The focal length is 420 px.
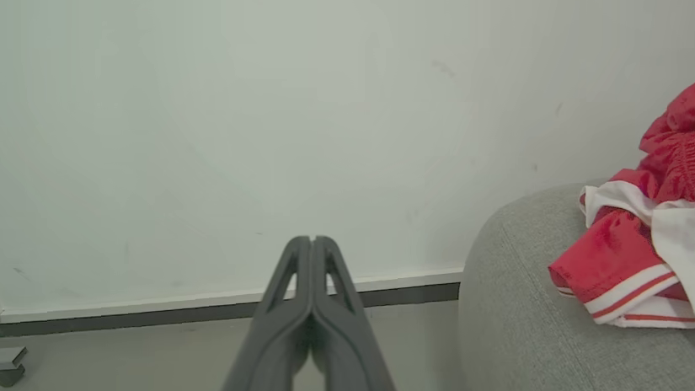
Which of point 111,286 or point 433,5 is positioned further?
point 111,286

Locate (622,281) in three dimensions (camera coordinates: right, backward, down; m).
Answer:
(0.170, -0.261, 0.054)

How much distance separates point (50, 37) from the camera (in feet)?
1.988

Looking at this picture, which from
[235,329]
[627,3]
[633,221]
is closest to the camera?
[633,221]

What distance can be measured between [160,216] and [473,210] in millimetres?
560

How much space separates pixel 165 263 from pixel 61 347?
0.336m

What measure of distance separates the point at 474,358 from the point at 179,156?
545 millimetres

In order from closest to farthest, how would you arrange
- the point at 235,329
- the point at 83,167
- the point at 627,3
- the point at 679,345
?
1. the point at 679,345
2. the point at 627,3
3. the point at 83,167
4. the point at 235,329

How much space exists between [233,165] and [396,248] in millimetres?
324

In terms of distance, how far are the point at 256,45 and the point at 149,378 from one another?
24.61 inches

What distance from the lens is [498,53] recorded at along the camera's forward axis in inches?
23.87

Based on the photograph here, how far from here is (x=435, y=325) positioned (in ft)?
2.456

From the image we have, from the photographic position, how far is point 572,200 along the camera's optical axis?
41.2 centimetres

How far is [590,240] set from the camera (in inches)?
11.58

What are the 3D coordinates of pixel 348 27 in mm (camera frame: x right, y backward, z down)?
(0, -595, -235)

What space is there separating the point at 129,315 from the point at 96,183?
0.311 meters

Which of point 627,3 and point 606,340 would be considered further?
point 627,3

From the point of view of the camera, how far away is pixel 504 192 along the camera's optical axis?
70.2cm

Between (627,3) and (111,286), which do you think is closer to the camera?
(627,3)

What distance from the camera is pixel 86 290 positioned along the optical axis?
826 millimetres

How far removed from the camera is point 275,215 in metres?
0.734

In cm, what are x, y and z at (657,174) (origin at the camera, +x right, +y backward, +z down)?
(21.6, -30.1, -1.5)

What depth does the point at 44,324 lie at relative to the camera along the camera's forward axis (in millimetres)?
856
